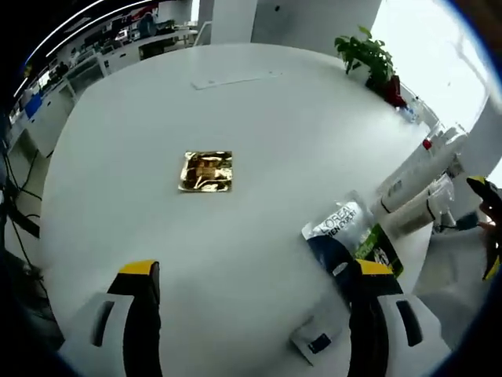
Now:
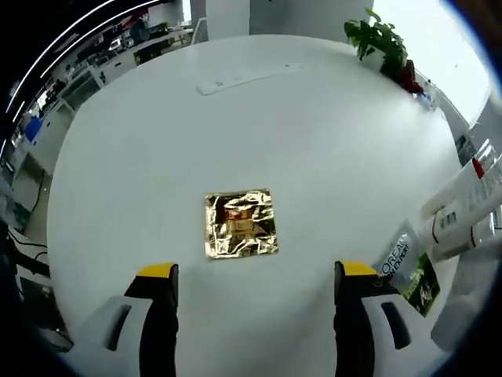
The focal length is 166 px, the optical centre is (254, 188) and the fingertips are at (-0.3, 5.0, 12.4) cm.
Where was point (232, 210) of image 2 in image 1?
[203, 161]
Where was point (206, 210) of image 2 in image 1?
[184, 161]
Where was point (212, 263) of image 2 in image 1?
[182, 194]
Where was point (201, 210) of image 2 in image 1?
[180, 162]
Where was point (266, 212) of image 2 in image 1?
[227, 164]
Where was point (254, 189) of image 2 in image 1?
[221, 151]
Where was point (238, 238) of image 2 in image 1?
[204, 179]
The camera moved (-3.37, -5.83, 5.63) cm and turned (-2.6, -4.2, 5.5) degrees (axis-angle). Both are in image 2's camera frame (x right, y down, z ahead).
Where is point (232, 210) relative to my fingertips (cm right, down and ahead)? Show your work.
Match in image 1: (203, 161)
Lens distortion: small
With the camera's turn undone = (203, 161) rotated by (2.6, 4.2, -5.5) degrees = (213, 158)
Disparity in y = 158 - 210 = -52 px
Pixels from centre = 158 - 188 = -30 px
Depth = (focal length * move down - pixels from centre * move ahead) / disparity = (166 * (-5.83) - (-30) * 5.63) / (-52) = (-967.78 - (-168.9)) / (-52) = -798.88 / (-52) = 15.4 cm
Right of the camera = (x - centre x) * depth / focal length = (232 - 254) * 15.4 / 166 = -2.0 cm
Down from the camera = (y - centre y) * depth / focal length = (210 - 188) * 15.4 / 166 = 2.0 cm
Offset = (right, down, depth) - fingertips = (-2.0, 2.0, 15.4) - (-0.3, 5.0, 12.4) = (-1.7, -3.0, 3.0) cm
Between the fingers? no
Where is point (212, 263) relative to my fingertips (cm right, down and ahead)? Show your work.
Match in image 1: (182, 194)
Lens distortion: too large to triangulate
Estimated depth: about 13.0 cm
Right of the camera: about -3.6 cm
Down from the camera: about 6.5 cm
Offset = (right, down, depth) - fingertips = (-3.6, 6.5, 13.0) - (-0.3, 5.0, 12.4) = (-3.3, 1.5, 0.6) cm
Between the fingers? maybe
